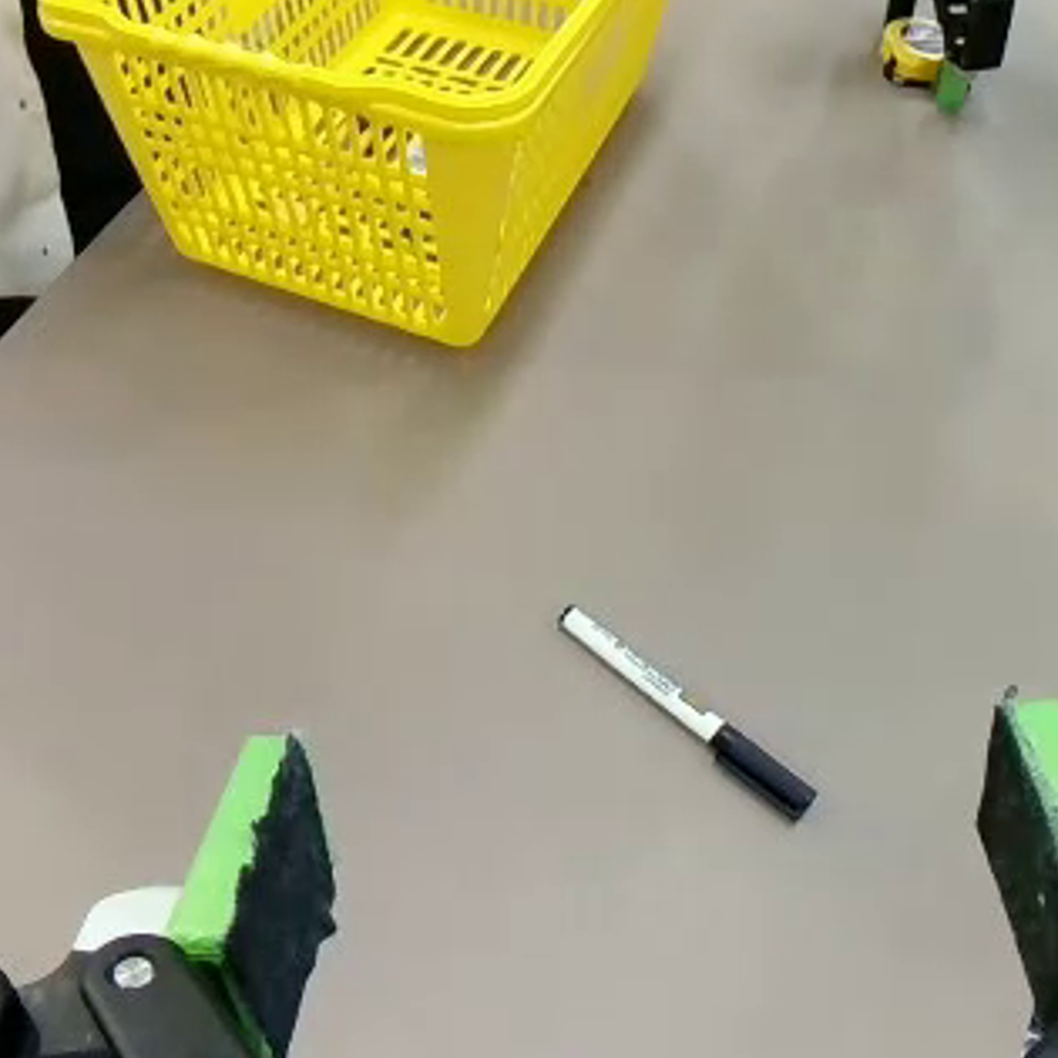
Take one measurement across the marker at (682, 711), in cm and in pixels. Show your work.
Actual size ≈ 13.6 cm
Edge pixels: (563, 617), (806, 808)
Size in the image = √((806 − 563)² + (808 − 617)²) = 309 px
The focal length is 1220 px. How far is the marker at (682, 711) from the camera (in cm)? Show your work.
Distance = focal length × actual size ÷ size in the image = 1220 × 13.6 ÷ 309 = 53.7 cm
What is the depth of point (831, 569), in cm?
56.6
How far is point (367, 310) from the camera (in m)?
0.628
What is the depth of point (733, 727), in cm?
50.0
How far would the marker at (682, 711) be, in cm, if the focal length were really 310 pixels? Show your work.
Distance = focal length × actual size ÷ size in the image = 310 × 13.6 ÷ 309 = 13.6 cm
